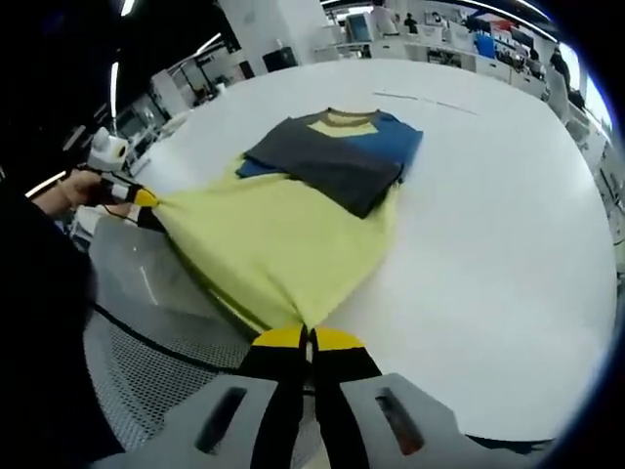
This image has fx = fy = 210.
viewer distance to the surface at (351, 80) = 56.1cm
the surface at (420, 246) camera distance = 19.7cm
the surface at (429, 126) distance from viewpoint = 30.7cm
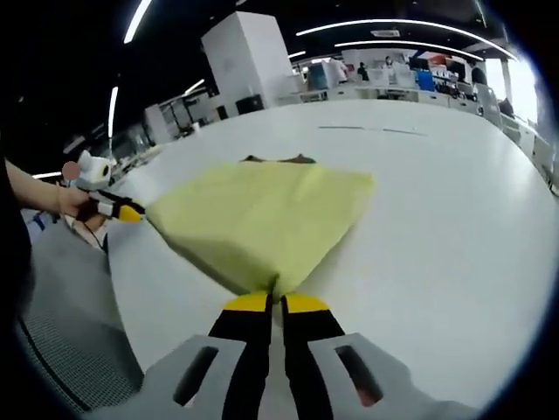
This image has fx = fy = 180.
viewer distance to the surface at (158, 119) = 462.1cm
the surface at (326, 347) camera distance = 5.4cm
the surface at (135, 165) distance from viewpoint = 122.4cm
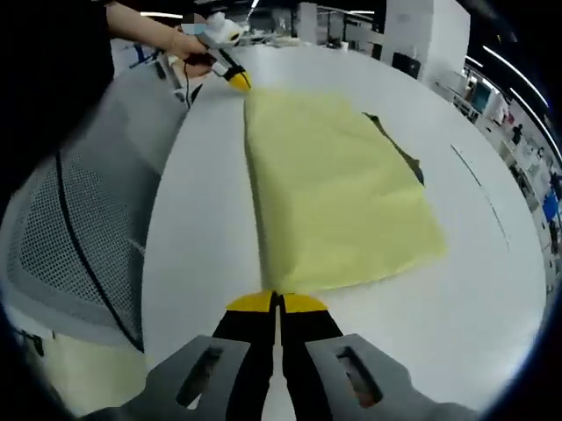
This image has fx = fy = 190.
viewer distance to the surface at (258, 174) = 20.0cm
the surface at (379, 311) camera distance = 12.1cm
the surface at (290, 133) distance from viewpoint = 23.6cm
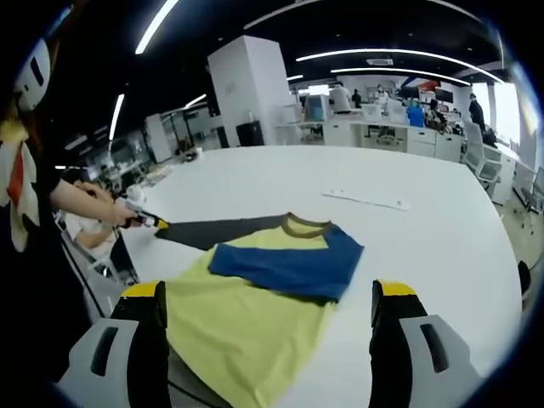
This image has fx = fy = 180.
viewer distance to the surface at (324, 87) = 418.5cm
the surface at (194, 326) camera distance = 25.8cm
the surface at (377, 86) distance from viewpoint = 422.5cm
